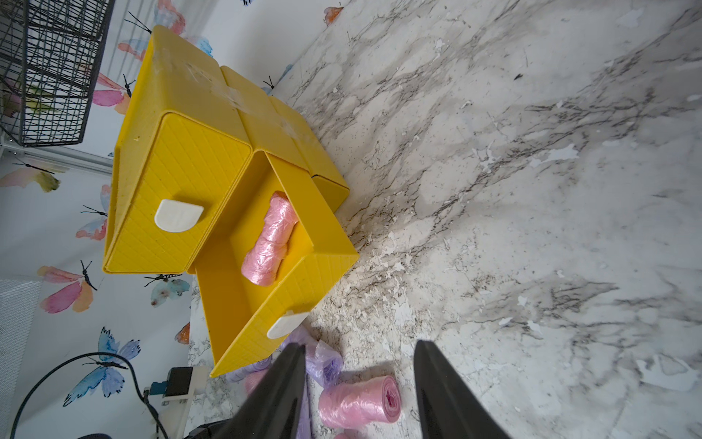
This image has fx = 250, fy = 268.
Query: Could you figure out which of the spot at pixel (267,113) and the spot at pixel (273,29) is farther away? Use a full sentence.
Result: In this photo, of the spot at pixel (267,113) and the spot at pixel (273,29), the more distant one is the spot at pixel (273,29).
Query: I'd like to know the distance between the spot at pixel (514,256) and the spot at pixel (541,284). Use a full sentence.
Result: A straight line from the spot at pixel (514,256) to the spot at pixel (541,284) would be 2.8 cm long.
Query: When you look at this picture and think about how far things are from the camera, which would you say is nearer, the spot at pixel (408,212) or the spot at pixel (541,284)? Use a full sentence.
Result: Out of the spot at pixel (408,212) and the spot at pixel (541,284), closest to the camera is the spot at pixel (541,284).
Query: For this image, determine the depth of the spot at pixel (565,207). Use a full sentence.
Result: The spot at pixel (565,207) lies at roughly 20.2 cm from the camera.
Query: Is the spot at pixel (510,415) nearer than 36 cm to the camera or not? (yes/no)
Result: Yes
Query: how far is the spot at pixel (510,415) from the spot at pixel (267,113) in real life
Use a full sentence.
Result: Going straight from the spot at pixel (267,113) to the spot at pixel (510,415) covers 38.8 cm.
